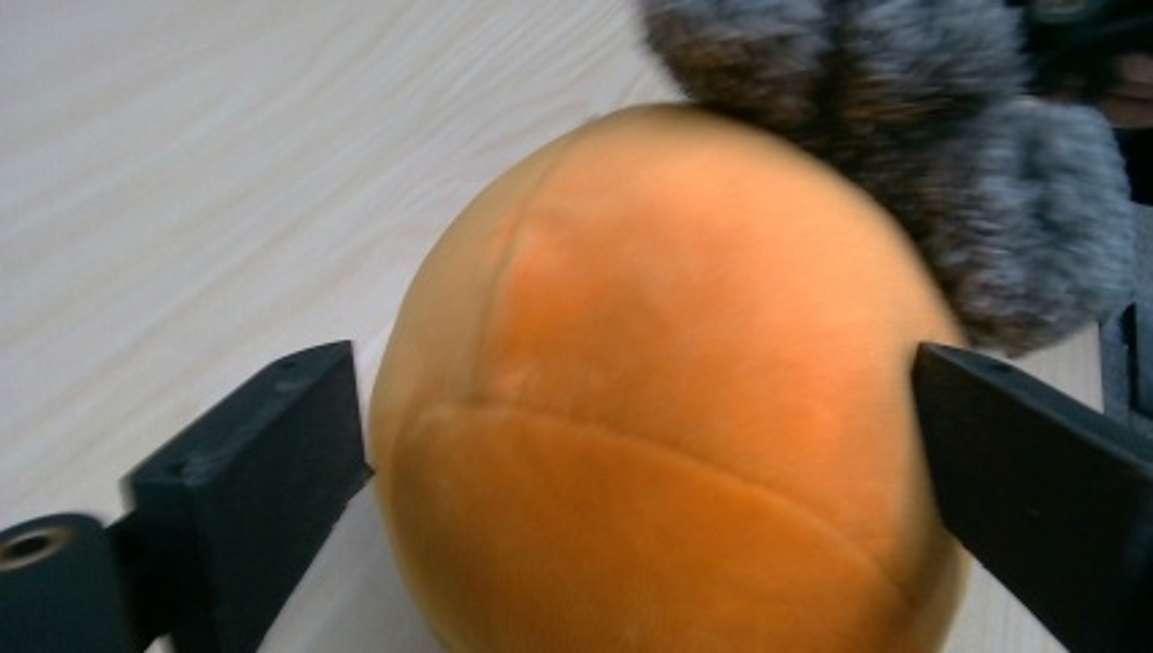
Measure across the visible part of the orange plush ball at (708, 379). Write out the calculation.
Real size ≈ 7.9 cm
Edges: (379, 379), (906, 379)
Size in the image = 906 − 379 = 527 px
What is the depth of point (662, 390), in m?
0.08
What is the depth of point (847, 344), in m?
0.08
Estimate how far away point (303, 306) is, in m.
0.20
